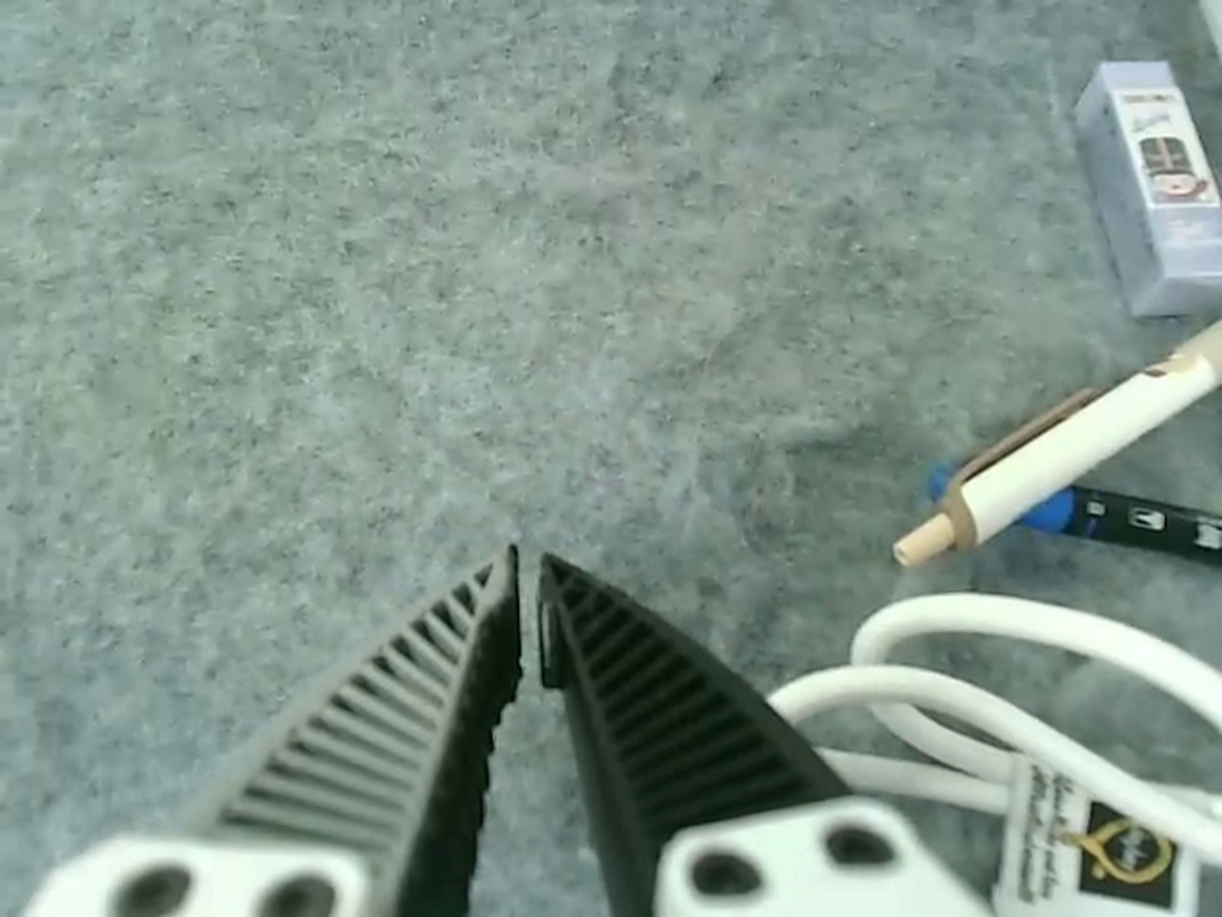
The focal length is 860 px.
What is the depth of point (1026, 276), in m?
0.191
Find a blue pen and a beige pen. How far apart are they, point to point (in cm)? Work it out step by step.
Blue pen: pixel (1119, 514), depth ≈ 16.4 cm
Beige pen: pixel (1081, 436), depth ≈ 16.5 cm
Gap in the image plane ≈ 1.6 cm
Depth gap = 16.5 - 16.4 = 0.1 cm
Distance = sqrt(gap in the image plane^2 + depth gap^2) = sqrt(1.6^2 + 0.1^2) = 1.6 cm
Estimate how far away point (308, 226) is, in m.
0.211
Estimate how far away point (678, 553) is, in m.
0.176
